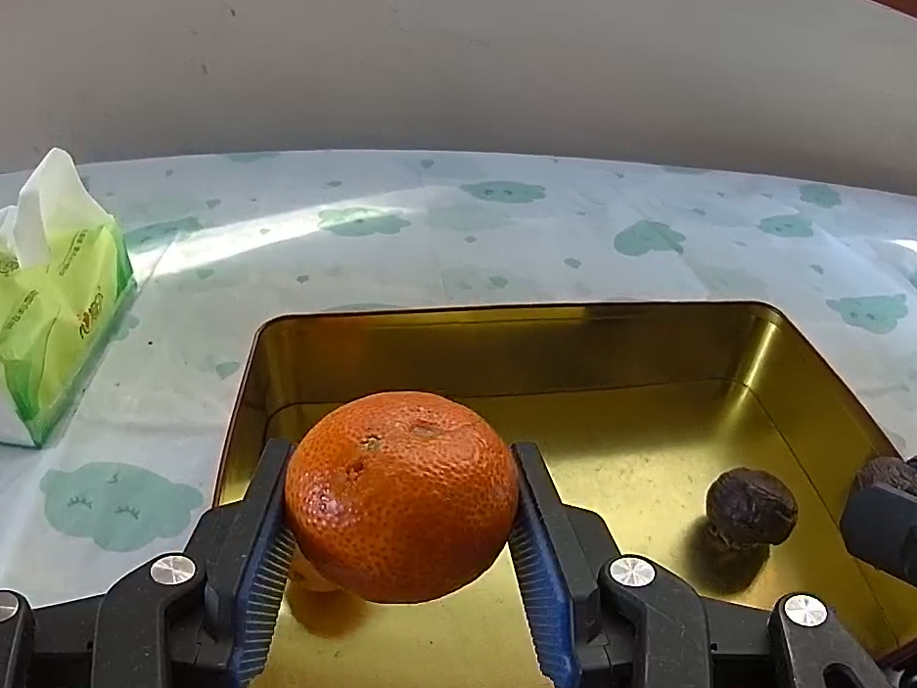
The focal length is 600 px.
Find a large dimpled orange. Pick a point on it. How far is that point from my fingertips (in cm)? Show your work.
Where the fingertips would meet: pixel (400, 456), depth ≈ 13.1 cm
Large dimpled orange: pixel (399, 490), depth ≈ 9.0 cm
Ahead = object depth - fingertip depth = 9.0 - 13.1 = -4.1 cm
Right of the fingertips ≈ 0.0 cm
Down from the fingertips ≈ -0.5 cm
Distance = √(ahead² + right² + down²) = √((-4.1)² + 0.0² + (-0.5)²) = 4.1 cm
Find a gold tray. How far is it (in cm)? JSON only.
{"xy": [639, 402], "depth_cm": 26.4}
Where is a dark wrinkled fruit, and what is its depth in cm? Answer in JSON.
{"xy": [753, 508], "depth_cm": 17.8}
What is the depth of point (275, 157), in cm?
53.1
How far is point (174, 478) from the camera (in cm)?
22.6
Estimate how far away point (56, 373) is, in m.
0.245
